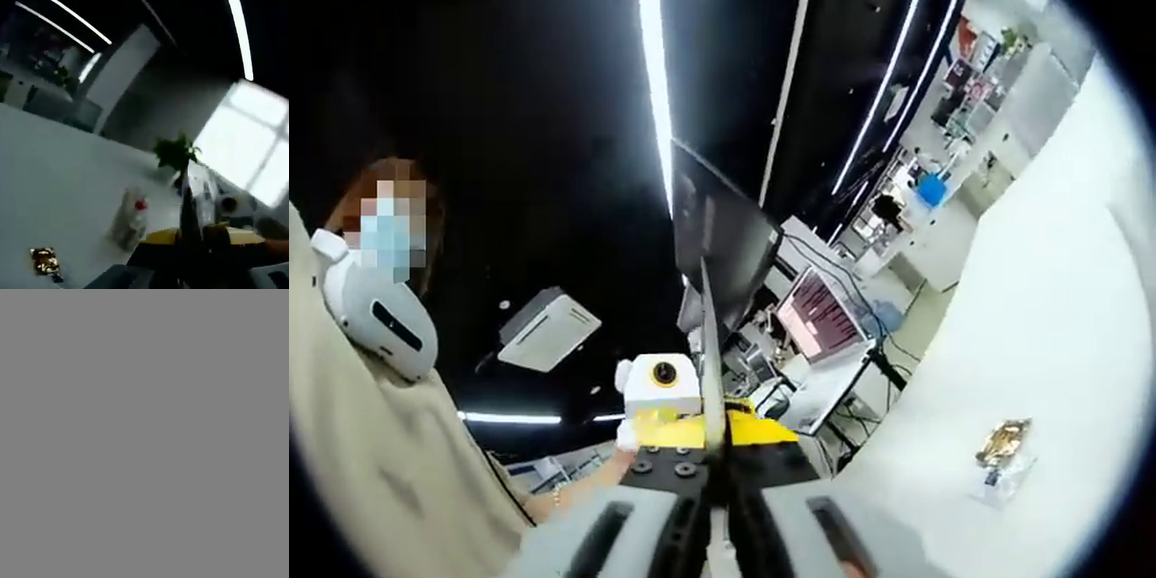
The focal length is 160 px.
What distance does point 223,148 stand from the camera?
2.238 metres

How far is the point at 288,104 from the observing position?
1709 millimetres

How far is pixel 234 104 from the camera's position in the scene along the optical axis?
2.281 meters

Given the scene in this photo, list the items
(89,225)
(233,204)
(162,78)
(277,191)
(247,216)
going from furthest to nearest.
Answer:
(162,78) → (277,191) → (89,225) → (233,204) → (247,216)

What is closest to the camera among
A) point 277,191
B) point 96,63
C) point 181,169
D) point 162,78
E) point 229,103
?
point 181,169

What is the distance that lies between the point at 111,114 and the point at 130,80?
113.4cm

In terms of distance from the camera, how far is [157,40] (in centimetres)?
261.5

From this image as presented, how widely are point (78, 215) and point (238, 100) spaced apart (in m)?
2.707

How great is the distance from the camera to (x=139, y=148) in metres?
3.186

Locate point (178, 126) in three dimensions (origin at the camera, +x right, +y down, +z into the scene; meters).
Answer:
(0.595, -0.327, 2.770)

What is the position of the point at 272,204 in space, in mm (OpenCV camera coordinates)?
(1772, 850, 1573)

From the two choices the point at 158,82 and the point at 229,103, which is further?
the point at 158,82

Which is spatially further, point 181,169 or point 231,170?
point 231,170

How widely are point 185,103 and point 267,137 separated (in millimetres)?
1563

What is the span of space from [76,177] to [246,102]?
8.589 ft

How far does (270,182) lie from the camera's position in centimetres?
167.8

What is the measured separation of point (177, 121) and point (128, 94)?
1.535 m

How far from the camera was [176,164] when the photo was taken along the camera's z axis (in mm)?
1084

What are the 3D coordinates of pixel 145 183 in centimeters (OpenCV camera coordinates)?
(0.2, 23.1, 93.6)

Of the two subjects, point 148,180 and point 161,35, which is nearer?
point 148,180

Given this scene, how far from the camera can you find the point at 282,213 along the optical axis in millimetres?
1441

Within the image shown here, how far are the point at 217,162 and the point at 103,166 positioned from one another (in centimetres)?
195.6

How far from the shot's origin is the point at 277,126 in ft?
5.838
